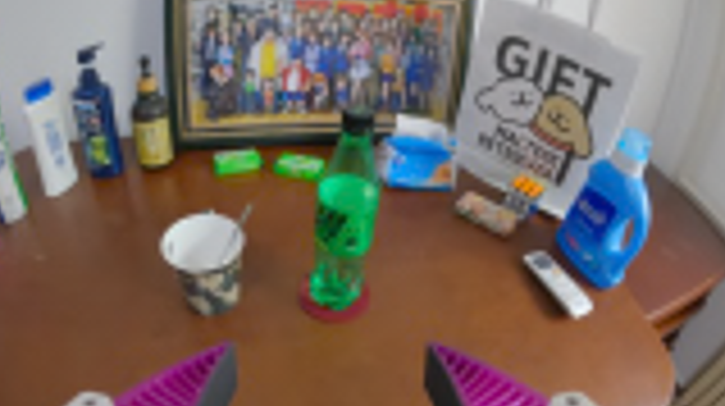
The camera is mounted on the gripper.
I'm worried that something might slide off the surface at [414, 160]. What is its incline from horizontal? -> 76°
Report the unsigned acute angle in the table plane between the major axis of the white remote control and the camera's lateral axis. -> 69°
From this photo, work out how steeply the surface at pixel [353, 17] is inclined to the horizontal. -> 76°
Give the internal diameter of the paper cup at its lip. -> 0.087 m
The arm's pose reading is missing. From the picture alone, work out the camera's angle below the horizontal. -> 36°
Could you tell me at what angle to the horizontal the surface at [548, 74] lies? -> 88°
